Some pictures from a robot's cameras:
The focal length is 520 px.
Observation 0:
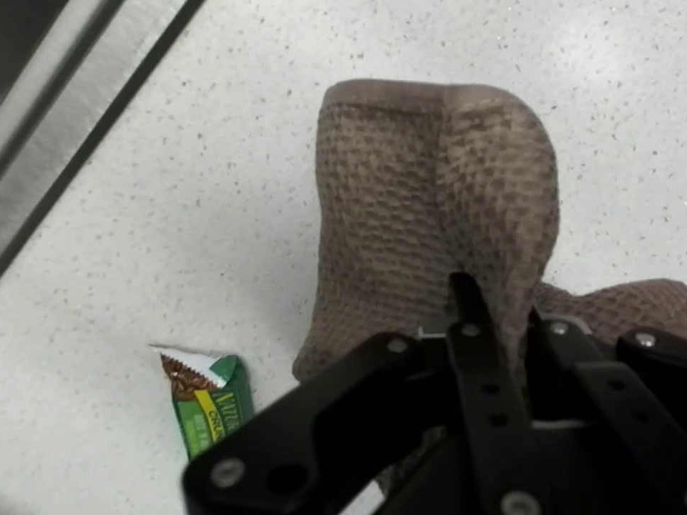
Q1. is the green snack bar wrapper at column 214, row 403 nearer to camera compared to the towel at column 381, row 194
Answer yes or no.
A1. no

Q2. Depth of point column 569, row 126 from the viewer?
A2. Point column 569, row 126 sits 269 millimetres from the camera.

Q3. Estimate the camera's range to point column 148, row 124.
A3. Along the camera's viewing axis, point column 148, row 124 is 289 millimetres out.

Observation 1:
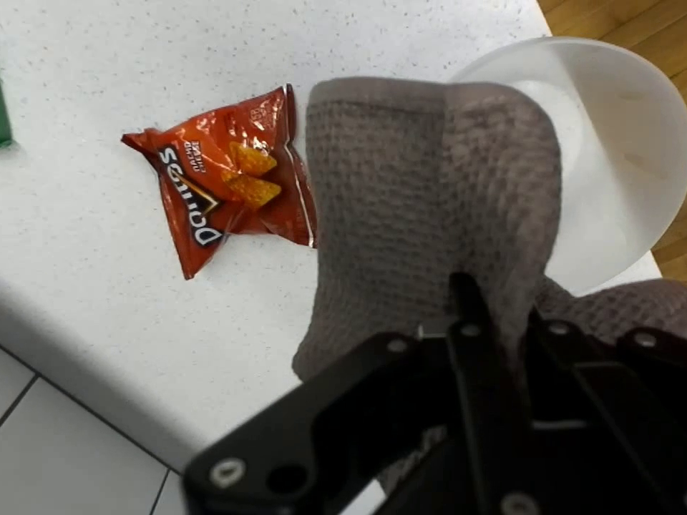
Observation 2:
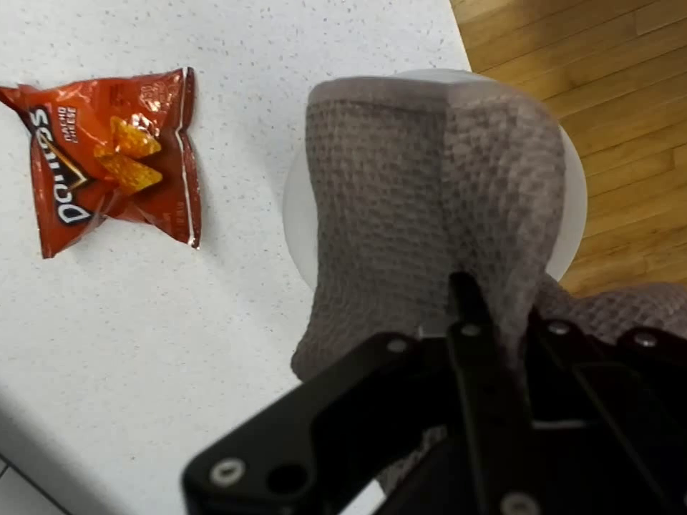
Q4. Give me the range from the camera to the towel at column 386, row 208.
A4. The towel at column 386, row 208 lies at roughly 169 millimetres from the camera.

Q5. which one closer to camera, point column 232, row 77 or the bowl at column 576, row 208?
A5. Of point column 232, row 77 and the bowl at column 576, row 208, nearest the camera position is the bowl at column 576, row 208.

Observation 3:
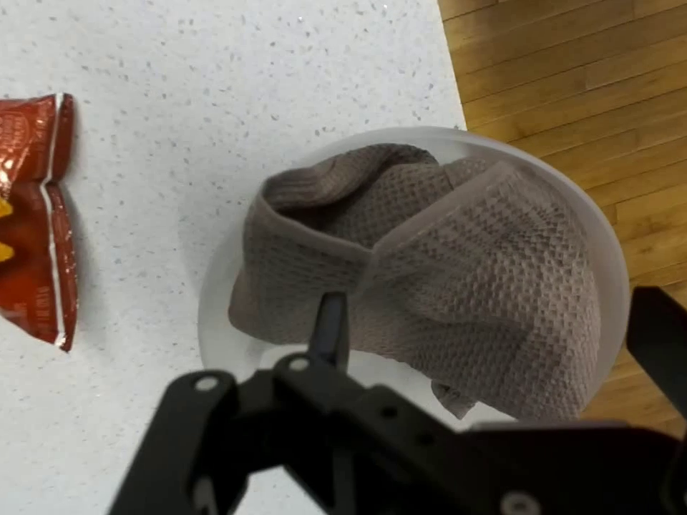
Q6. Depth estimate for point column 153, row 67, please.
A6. The photo places point column 153, row 67 at a depth of 268 millimetres.

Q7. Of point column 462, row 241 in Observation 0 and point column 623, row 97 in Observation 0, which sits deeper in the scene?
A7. Of point column 462, row 241 in Observation 0 and point column 623, row 97 in Observation 0, the more remote from the camera is point column 623, row 97 in Observation 0.

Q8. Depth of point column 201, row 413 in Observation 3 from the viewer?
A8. By my estimate, point column 201, row 413 in Observation 3 is 99 millimetres from the camera.

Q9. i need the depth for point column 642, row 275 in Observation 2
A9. The depth of point column 642, row 275 in Observation 2 is 1425 millimetres.

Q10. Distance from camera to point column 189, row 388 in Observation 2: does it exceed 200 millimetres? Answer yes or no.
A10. yes

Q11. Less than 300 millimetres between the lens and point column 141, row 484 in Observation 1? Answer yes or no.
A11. no

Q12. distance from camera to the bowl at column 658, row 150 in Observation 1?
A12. The distance from the camera to the bowl at column 658, row 150 in Observation 1 is 351 millimetres.

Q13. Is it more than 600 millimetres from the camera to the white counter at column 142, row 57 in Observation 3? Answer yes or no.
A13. no

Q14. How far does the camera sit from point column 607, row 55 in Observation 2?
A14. Measured from the camera, point column 607, row 55 in Observation 2 is 1139 millimetres away.

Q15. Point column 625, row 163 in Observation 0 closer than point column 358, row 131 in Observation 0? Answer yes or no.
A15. no

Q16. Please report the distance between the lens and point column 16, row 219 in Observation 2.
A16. Point column 16, row 219 in Observation 2 sits 474 millimetres from the camera.

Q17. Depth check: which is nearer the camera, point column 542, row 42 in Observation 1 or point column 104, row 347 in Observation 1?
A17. Point column 542, row 42 in Observation 1 and point column 104, row 347 in Observation 1 differ in depth, and the closer of them is point column 542, row 42 in Observation 1.

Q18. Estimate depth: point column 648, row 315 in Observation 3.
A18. From the lens, point column 648, row 315 in Observation 3 is about 141 millimetres away.

